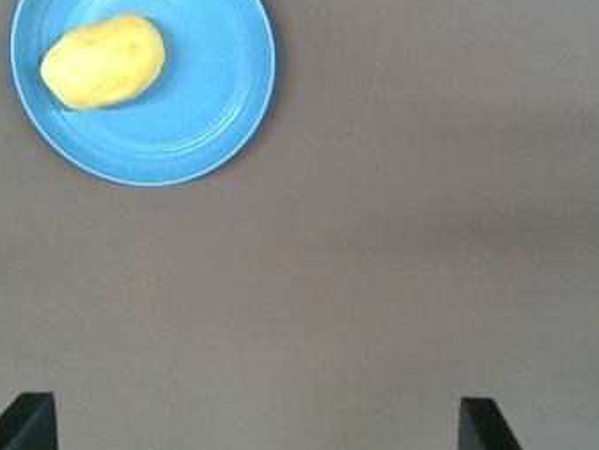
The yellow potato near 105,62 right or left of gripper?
left
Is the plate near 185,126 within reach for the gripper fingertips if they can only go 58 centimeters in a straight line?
Yep
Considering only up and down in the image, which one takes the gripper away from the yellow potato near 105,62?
down
